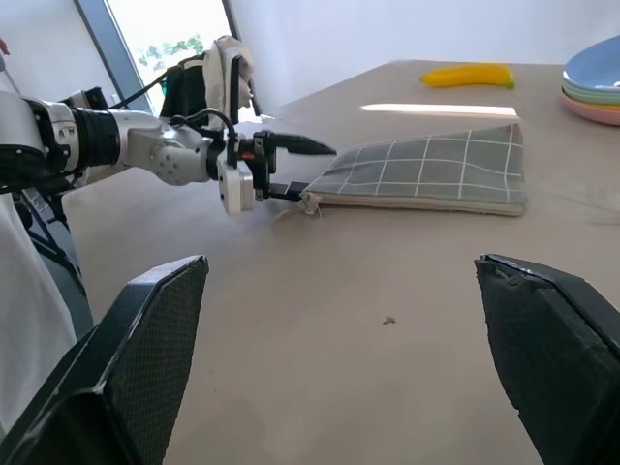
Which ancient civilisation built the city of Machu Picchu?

The Inca civilisation built Machu Picchu.

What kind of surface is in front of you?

It is a plain beige-brown tabletop.

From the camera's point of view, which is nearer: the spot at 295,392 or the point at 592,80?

The spot at 295,392.

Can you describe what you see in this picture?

A robot arm's gripper reaches the corner of a grey checked fabric item on a table, with a yellow banana-shaped object and a stack of colourful dishes further back.

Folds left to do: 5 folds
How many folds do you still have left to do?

5 folds

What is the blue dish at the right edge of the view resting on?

A stack of other coloured dishes

